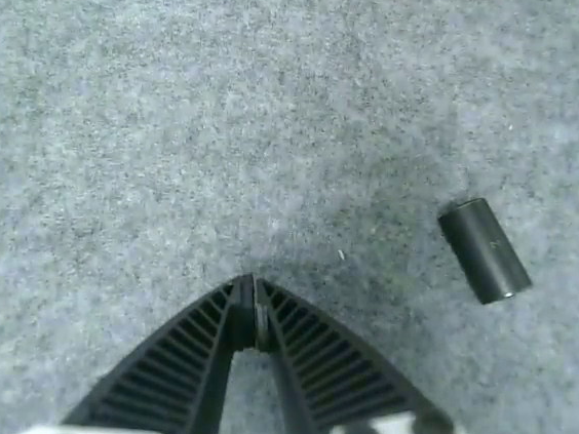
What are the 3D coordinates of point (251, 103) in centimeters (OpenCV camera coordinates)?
(-1.5, -4.3, 17.6)

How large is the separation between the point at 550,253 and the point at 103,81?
17.8cm

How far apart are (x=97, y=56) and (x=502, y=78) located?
15.7cm

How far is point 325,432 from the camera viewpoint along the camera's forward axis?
0.08 metres

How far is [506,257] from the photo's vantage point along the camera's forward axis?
160 mm

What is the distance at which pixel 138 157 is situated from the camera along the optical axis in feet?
0.55

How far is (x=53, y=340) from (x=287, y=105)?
11.8 cm

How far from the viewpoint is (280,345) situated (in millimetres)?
103

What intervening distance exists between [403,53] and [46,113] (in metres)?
0.14

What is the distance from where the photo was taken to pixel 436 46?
0.19 metres

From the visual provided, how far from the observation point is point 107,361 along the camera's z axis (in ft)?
0.52

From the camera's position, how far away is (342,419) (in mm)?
80

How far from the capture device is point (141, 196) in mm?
167

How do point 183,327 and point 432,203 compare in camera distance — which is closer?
point 183,327

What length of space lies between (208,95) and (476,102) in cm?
10.4

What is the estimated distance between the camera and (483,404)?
0.549ft

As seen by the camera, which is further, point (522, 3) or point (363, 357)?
point (522, 3)

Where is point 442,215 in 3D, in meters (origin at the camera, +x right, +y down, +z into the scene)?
(0.055, 0.000, 0.170)

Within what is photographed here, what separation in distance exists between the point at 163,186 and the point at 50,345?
0.07 metres

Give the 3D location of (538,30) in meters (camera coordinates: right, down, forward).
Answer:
(0.101, -0.076, 0.191)
